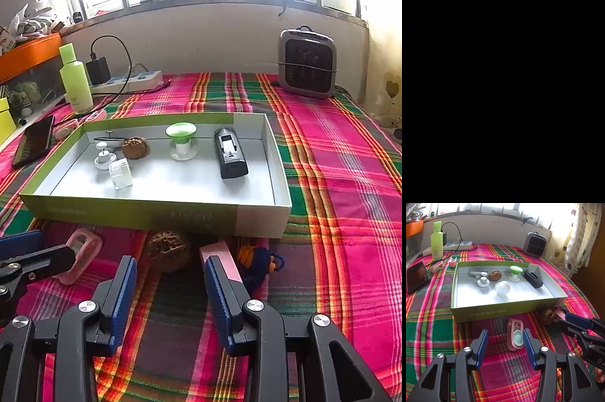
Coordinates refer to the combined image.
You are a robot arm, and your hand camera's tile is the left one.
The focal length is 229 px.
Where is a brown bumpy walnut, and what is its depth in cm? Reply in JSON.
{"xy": [170, 246], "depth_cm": 14.4}
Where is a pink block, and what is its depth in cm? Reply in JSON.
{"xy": [228, 261], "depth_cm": 13.2}
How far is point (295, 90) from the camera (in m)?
0.345
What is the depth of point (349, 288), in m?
0.116
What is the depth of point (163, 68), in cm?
57.8
